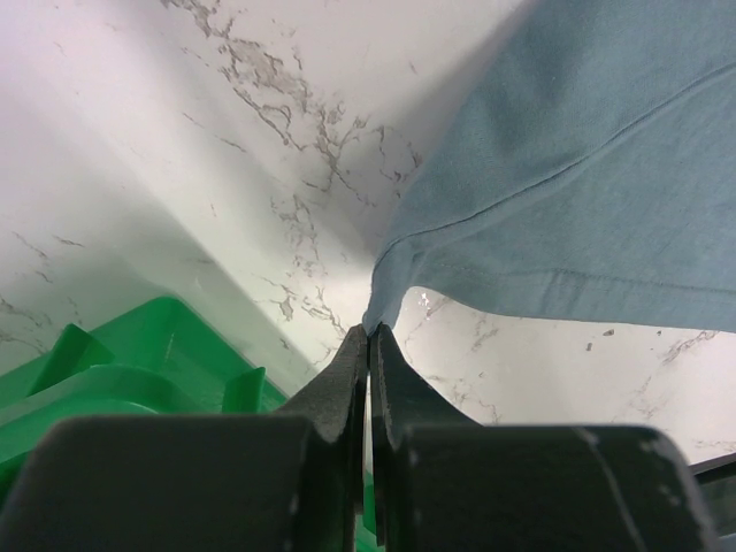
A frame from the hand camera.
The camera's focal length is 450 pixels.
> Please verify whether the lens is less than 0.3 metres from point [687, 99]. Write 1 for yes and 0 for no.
1
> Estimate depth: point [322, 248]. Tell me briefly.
0.174 metres.
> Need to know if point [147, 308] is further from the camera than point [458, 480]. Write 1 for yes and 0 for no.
1
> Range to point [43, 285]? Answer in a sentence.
That's 0.173 metres.
